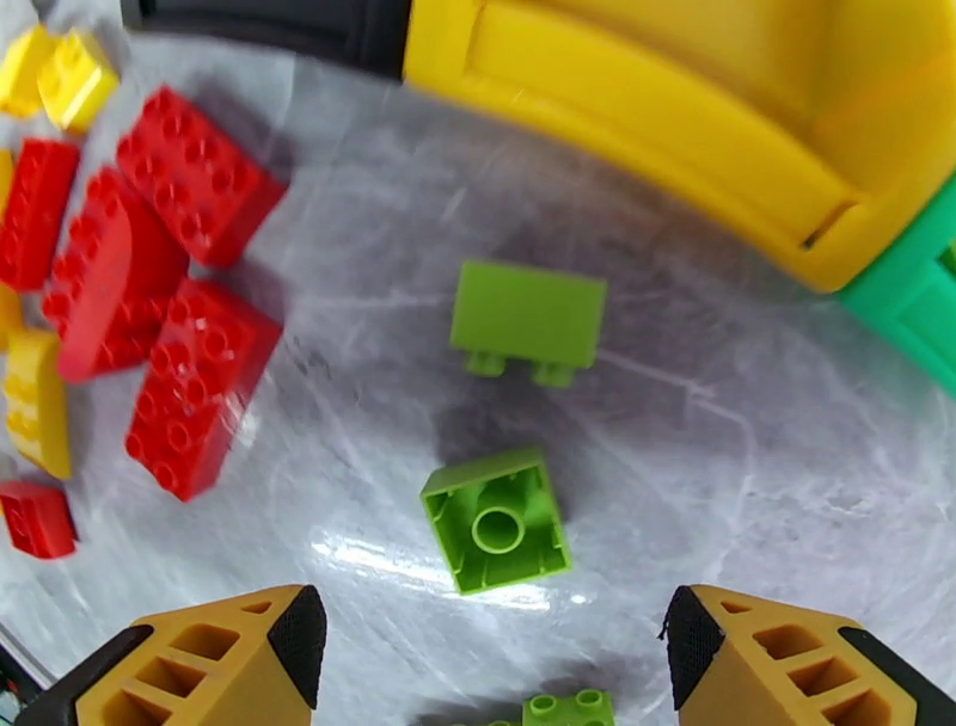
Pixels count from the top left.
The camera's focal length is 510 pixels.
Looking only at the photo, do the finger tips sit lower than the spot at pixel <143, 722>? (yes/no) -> no
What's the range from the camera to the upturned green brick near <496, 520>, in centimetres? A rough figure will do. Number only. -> 13
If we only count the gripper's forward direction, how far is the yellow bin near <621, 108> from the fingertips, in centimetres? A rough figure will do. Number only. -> 5
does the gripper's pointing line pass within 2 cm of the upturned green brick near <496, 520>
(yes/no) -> yes
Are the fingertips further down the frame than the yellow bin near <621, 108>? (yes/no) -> yes
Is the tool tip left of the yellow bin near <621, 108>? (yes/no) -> yes
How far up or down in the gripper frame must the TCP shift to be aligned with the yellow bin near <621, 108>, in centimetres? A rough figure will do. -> 9 up
